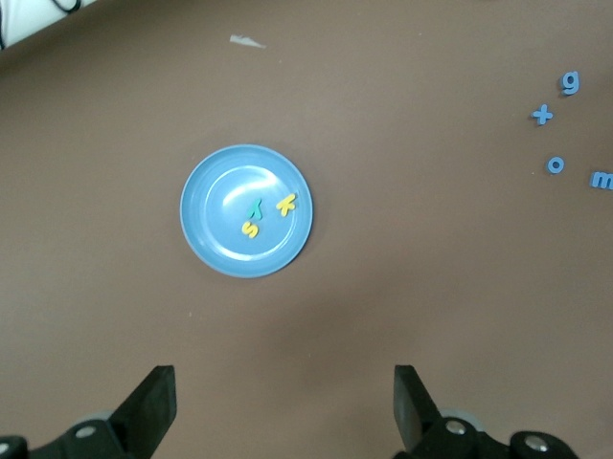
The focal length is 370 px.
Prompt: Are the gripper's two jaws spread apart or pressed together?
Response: Spread apart

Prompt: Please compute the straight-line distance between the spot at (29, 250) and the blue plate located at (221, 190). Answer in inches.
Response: About 13in, straight-line.

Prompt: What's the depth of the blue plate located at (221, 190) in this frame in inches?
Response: The camera is 22in from the blue plate located at (221, 190).

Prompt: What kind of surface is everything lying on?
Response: A plain brown surface

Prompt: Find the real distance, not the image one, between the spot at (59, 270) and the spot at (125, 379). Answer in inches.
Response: Approximately 8in.

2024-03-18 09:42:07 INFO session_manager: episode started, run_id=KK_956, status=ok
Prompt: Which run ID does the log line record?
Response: KK_956

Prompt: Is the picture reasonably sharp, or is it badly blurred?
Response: Reasonably sharp

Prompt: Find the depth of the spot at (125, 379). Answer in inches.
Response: Maybe 24in.

